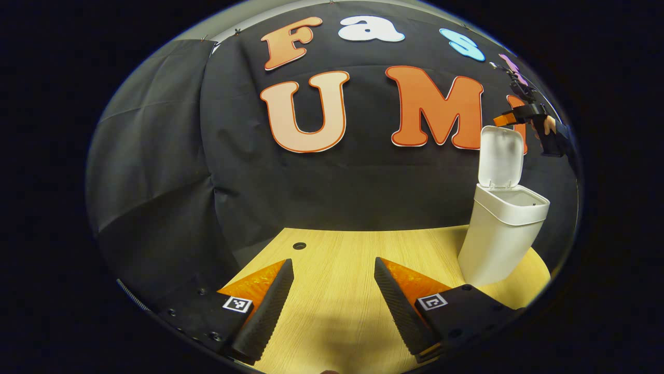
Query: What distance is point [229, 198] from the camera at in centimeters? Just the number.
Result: 58.7
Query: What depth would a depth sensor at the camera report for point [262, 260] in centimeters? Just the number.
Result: 54.1
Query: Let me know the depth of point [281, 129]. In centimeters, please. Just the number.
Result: 50.4
